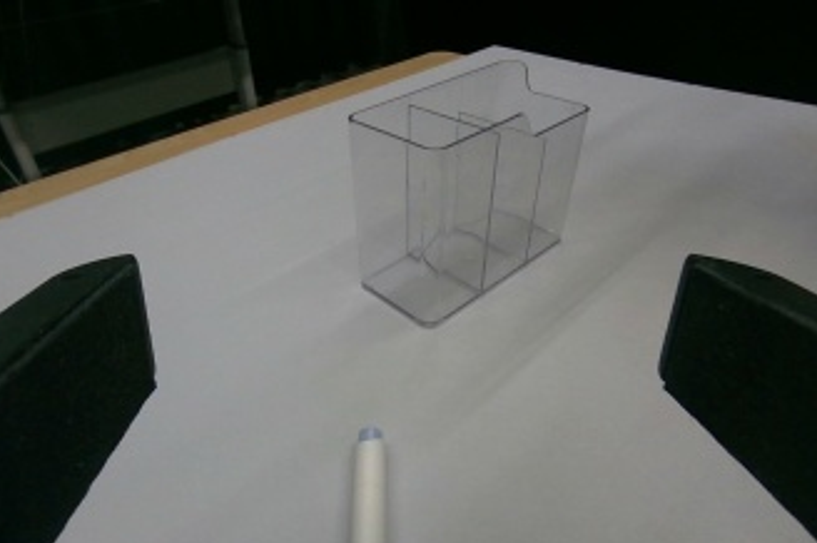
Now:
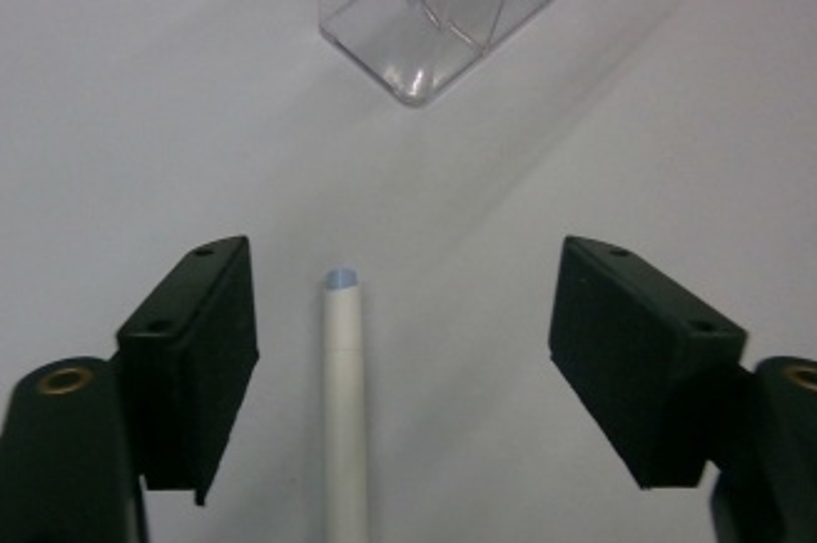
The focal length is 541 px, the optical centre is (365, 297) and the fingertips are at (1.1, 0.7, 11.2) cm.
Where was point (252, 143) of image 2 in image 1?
[307, 352]
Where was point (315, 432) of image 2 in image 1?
out of view
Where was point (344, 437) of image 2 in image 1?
out of view
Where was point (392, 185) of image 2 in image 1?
[412, 377]
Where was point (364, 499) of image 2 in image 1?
out of view
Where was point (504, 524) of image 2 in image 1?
out of view
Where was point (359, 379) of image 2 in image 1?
[381, 509]
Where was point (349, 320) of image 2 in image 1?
[375, 462]
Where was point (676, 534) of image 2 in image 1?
out of view
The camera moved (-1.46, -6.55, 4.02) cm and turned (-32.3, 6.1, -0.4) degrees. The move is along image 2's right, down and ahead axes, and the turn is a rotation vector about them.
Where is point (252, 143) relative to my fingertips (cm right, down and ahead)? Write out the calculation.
Match in image 1: (307, 352)
Lens distortion: small
Corrected for the turn = (307, 352) rotated by (32.3, -6.1, 0.4) degrees = (237, 24)
Disparity in y = 24 − 143 = -119 px
Pixels from centre = 24 − 297 = -273 px
Depth = (focal length × move down − pixels from centre × move ahead) / disparity = (541 × (-6.55) − (-273) × 4.02) / (-119) = (-3543.55 − (-1097.46)) / (-119) = -2446.09 / (-119) = 20.6 cm
Right of the camera = (x − centre x) × depth / focal length = (252 − 365) × 20.6 / 541 = -4.3 cm
Down from the camera = (y − centre y) × depth / focal length = (143 − 297) × 20.6 / 541 = -5.9 cm
Offset = (right, down, depth) − fingertips = (-4.3, -5.9, 20.6) − (1.1, 0.7, 11.2) = (-5.4, -6.6, 9.4) cm
Between the fingers? no
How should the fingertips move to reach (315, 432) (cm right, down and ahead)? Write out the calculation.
Match in image 1: out of view, so can't triangulate
Depth ≈ 17.1 cm
Right of the camera = (x − centre x) × depth / focal length = (315 − 365) × 17.1 / 541 = -1.6 cm
Down from the camera = (y − centre y) × depth / focal length = (432 − 297) × 17.1 / 541 = 4.3 cm
Offset = (right, down, depth) − fingertips = (-1.6, 4.3, 17.1) − (1.1, 0.7, 11.2) = (-2.7, 3.6, 5.9) cm
Between the fingers? no
